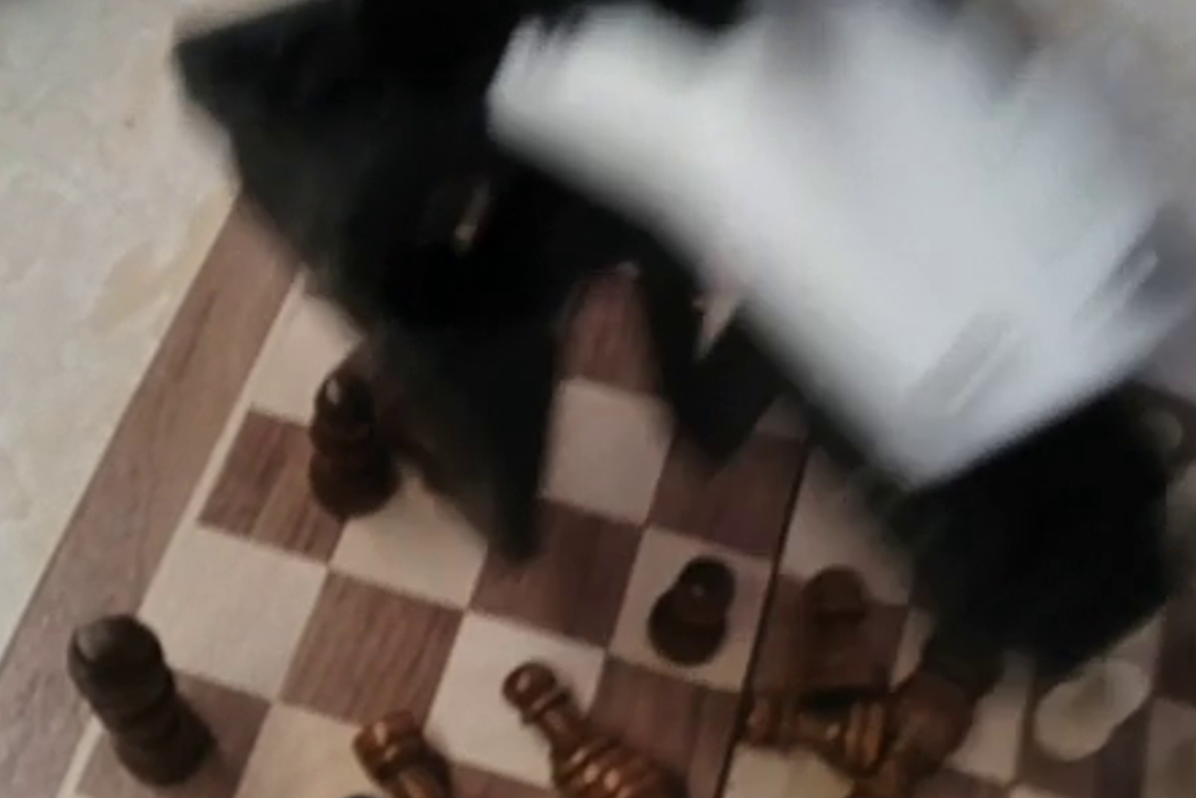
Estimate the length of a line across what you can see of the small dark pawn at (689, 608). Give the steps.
Physical span ~ 1.3 cm
Endpoints: (665, 596), (725, 626)
Span in pixels = sqrt((725 - 665)**2 + (626 - 596)**2) = 67 px
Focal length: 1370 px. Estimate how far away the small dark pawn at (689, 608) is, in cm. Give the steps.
Depth = focal length * physical span / span in pixels = 1370 * 1.3 / 67 = 26.6 cm
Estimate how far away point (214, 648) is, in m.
0.271
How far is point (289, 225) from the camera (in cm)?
19.5
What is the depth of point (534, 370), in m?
0.190
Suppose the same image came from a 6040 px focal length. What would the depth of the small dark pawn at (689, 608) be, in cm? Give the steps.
Depth = focal length * physical span / span in pixels = 6040 * 1.3 / 67 = 117.2 cm
